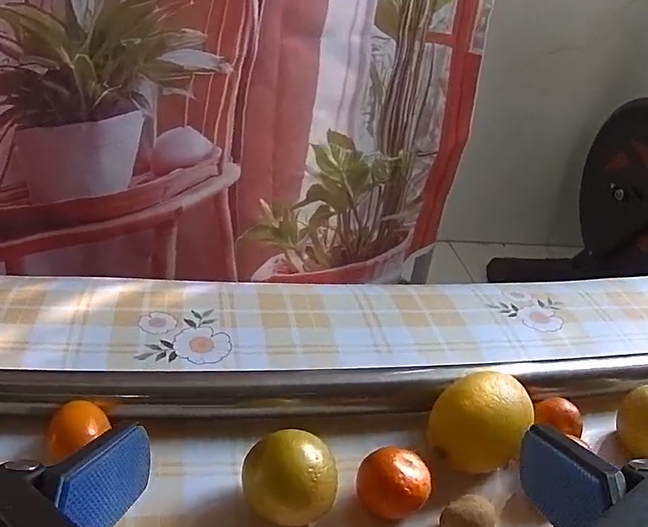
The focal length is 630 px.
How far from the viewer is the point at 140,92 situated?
24.01 inches

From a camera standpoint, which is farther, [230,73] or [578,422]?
[230,73]

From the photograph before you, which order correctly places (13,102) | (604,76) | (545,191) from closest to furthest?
(13,102) → (604,76) → (545,191)

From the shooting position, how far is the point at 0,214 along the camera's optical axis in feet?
1.843

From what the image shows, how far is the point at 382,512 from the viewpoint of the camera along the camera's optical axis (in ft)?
0.975

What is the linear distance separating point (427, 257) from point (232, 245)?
0.508m

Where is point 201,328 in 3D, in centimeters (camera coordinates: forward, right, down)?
(43.1, -8.5, 4.5)

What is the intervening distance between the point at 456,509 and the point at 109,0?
522mm

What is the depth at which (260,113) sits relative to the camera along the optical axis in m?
0.756

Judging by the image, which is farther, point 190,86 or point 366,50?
point 366,50

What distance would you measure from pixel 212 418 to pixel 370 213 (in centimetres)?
68.1

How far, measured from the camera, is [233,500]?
306mm

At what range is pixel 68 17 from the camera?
51.6 centimetres

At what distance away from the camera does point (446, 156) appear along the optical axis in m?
1.069

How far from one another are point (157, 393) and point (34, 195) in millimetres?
341

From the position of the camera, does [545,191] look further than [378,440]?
Yes

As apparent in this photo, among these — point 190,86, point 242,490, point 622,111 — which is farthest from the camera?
point 622,111

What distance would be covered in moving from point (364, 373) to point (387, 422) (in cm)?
3.5

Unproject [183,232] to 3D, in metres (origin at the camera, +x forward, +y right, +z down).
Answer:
(0.738, -0.167, -0.037)

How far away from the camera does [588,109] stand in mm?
1484

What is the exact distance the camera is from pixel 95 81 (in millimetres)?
567

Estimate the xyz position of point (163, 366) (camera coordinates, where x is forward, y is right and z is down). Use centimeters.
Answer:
(39.0, -10.3, 6.6)

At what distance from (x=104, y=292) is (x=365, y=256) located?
62.0 cm
